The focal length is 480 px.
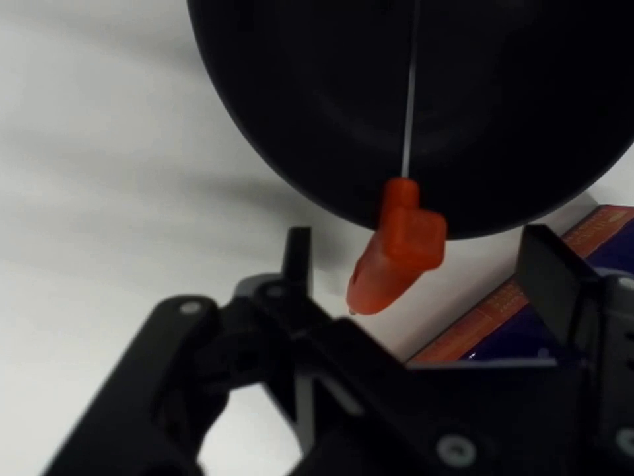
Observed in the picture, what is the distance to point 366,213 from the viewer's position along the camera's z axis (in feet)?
0.63

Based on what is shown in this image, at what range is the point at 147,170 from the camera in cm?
25.5

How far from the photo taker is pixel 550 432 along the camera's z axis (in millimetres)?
76

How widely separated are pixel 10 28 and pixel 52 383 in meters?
0.18

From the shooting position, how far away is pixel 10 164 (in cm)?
25.4

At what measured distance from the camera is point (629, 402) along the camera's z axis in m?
0.07

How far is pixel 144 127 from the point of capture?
254 millimetres

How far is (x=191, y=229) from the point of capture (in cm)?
25.6

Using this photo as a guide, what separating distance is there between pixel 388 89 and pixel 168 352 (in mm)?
186

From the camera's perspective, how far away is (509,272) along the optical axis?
0.845 feet

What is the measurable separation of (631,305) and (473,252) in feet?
0.50

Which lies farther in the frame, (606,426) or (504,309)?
(504,309)

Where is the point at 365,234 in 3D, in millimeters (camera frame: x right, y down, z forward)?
(26, -2, 256)

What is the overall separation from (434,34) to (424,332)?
15.4 cm

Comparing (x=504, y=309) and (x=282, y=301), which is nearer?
(x=282, y=301)

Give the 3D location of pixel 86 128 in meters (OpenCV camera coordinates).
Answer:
(-0.117, -0.056, 0.254)

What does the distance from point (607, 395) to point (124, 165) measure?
239mm

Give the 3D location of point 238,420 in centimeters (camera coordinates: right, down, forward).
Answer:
(-4.1, 9.6, 25.8)

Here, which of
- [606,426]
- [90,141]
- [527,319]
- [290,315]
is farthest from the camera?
[90,141]

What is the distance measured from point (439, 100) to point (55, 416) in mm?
254

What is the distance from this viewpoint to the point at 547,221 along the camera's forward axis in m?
0.26

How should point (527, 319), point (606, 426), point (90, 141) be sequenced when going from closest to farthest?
point (606, 426) → point (527, 319) → point (90, 141)
